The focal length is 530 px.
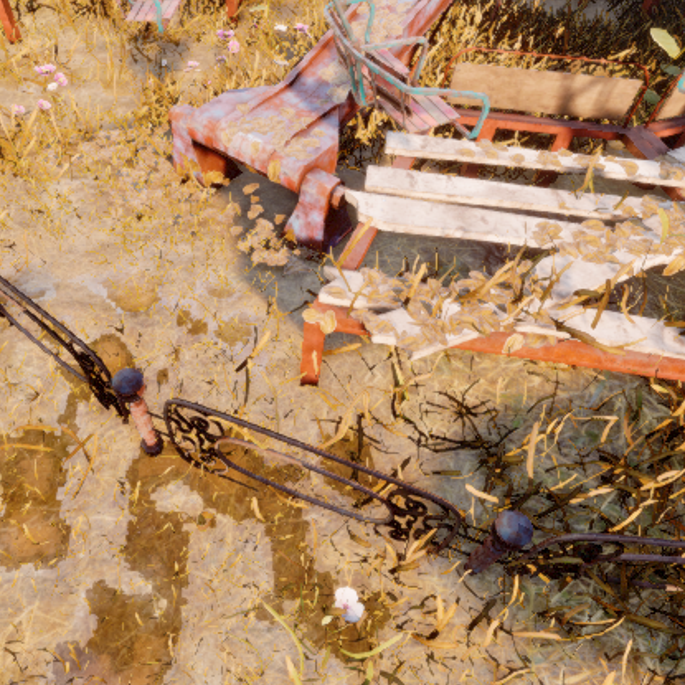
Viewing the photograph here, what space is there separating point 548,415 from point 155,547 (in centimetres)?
259

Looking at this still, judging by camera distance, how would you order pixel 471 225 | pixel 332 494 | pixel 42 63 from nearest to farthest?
pixel 332 494 → pixel 471 225 → pixel 42 63

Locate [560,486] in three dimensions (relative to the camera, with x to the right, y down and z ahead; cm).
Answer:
(119, 80, 311)

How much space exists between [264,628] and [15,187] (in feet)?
14.3

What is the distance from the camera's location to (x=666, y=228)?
3608mm

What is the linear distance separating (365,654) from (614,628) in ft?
4.38

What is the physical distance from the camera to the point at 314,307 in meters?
3.17

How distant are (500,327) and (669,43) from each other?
3.92 metres

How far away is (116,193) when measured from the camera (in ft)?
15.1

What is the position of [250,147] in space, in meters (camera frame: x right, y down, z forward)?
(-0.75, -1.55, 4.11)

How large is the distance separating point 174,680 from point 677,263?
391cm

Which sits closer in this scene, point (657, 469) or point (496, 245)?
point (657, 469)

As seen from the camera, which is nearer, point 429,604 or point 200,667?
point 200,667

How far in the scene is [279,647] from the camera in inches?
105

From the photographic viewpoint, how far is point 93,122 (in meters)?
5.34

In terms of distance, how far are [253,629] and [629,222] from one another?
3.47m

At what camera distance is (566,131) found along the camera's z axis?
4.76 metres

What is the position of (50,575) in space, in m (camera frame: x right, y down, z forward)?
(-1.59, 1.26, 2.71)

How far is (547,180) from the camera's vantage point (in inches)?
203

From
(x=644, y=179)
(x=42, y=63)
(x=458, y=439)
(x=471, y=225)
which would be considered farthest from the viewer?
(x=42, y=63)

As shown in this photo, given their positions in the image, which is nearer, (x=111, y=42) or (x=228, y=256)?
(x=228, y=256)

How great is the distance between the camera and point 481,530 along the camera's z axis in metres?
2.96

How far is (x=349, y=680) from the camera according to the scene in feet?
8.55
